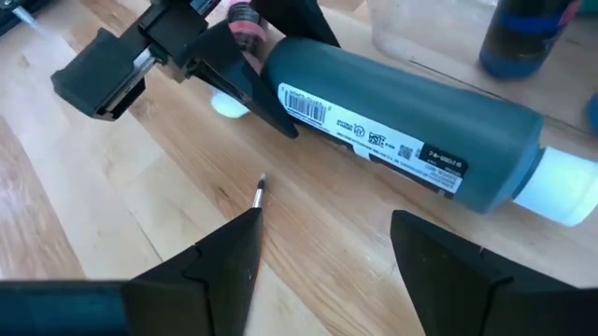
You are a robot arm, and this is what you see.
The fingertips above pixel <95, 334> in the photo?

Yes.

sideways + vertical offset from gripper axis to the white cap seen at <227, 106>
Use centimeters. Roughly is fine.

6 cm to the left, 2 cm up.

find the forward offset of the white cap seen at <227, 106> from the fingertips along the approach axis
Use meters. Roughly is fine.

0.12 m.

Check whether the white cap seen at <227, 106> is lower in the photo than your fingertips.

No.

